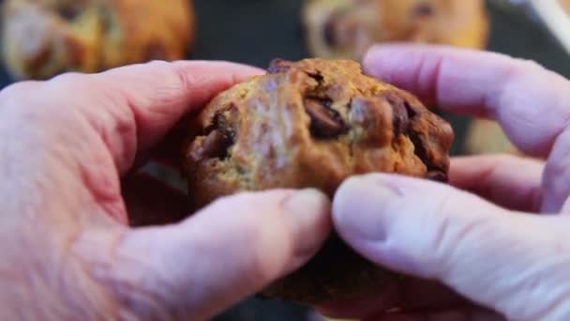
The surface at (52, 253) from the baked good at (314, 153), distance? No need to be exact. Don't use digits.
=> Seventy-one millimetres
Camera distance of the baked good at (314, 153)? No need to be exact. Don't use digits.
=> Two hundred forty-seven millimetres
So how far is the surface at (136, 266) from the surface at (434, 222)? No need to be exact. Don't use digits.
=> Seventy-six millimetres
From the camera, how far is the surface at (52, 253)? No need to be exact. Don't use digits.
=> Two hundred thirty-seven millimetres
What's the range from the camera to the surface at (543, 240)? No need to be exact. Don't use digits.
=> Two hundred forty-five millimetres
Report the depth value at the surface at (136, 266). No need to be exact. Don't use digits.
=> Two hundred thirty-four millimetres
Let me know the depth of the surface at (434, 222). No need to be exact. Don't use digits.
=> Two hundred forty millimetres
